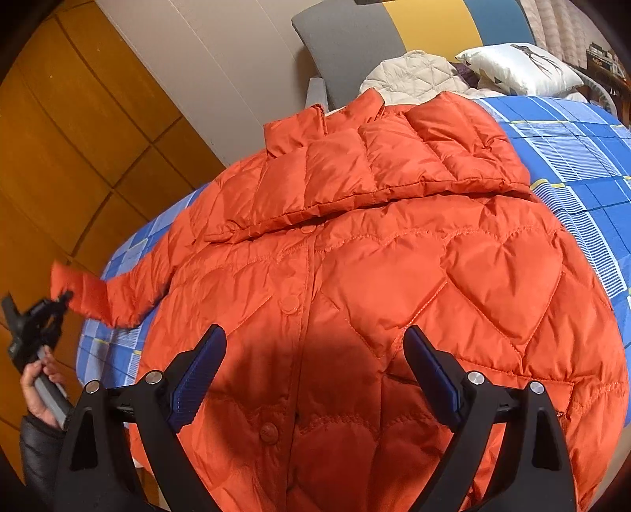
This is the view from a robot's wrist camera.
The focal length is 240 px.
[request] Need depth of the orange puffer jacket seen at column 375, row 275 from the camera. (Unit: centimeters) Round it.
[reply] 17
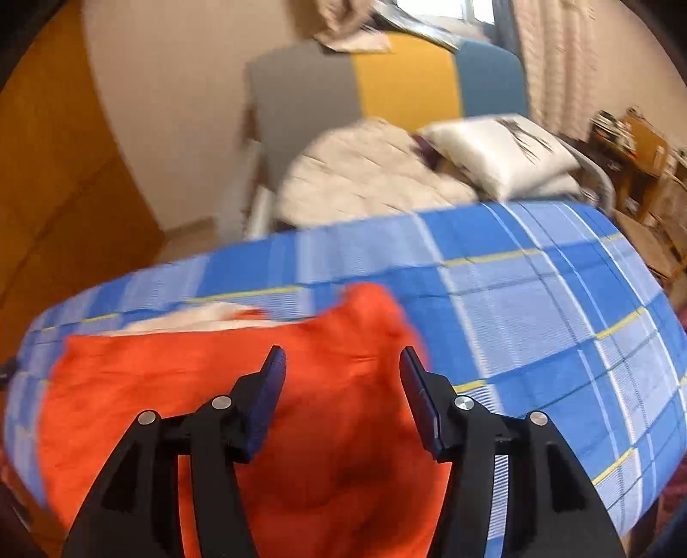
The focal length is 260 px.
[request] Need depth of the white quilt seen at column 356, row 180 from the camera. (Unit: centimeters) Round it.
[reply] 72
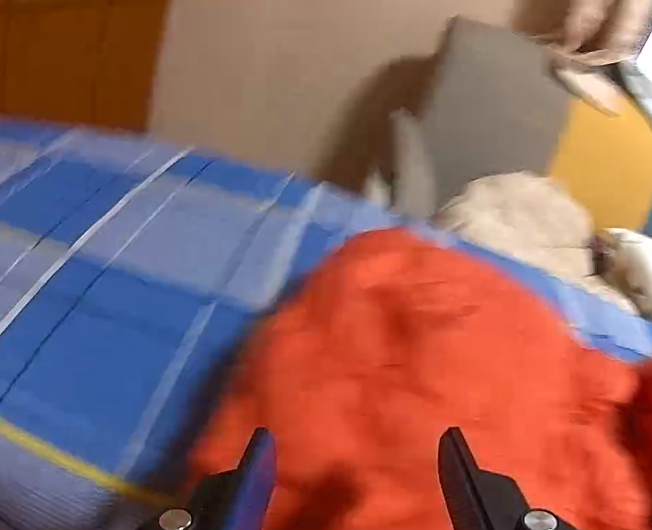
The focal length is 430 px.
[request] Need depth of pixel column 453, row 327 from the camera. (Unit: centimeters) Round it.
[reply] 21
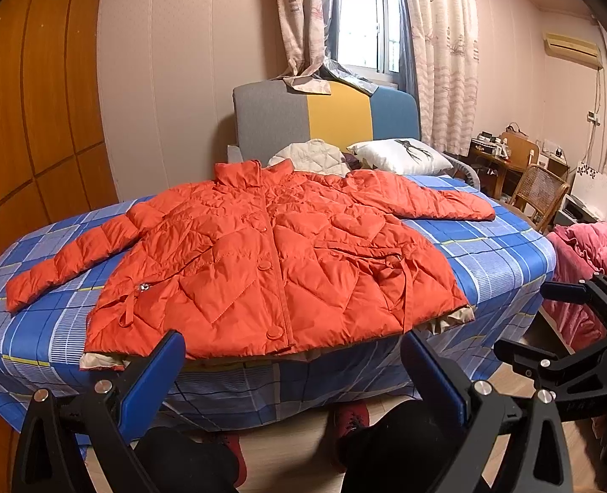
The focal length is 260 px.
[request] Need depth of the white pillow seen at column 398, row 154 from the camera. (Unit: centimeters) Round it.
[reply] 115
